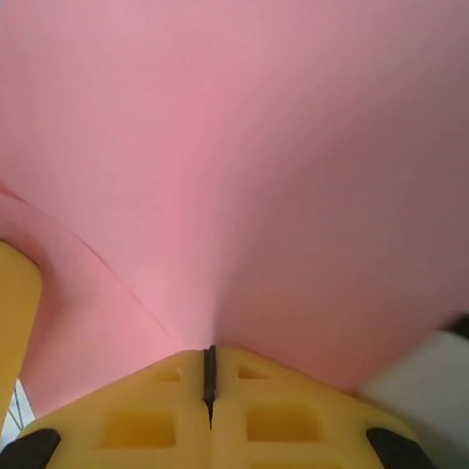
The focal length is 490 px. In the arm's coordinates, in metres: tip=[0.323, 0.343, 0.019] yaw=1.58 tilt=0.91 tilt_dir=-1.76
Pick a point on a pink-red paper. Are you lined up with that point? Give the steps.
Pink-red paper: at (279, 125)
Where the gripper would land if lowered straight down: (235, 364)
Gap right in the picture: about 0.012 m
Gap up in the picture: about 0.049 m
Picture right, in the arm's axes = (cos(yaw), sin(yaw)) = (cos(1.58), sin(1.58)) = (-0.009, 1.000)
Picture up, in the arm's axes = (-sin(yaw), cos(yaw)) = (-1.000, -0.009)
Move = gap right * picture right + gap up * picture up = 0.012 * (-0.009, 1.000) + 0.049 * (-1.000, -0.009) = (-0.049, 0.012) m
Target = tip + move = (0.323, 0.343) + (-0.049, 0.012) = (0.274, 0.355) m
Distance to move = sqrt((-0.049)^2 + 0.012^2) = 0.050 m
Lined up (within 0.02 m)? 0.050 >= 0.02, so no
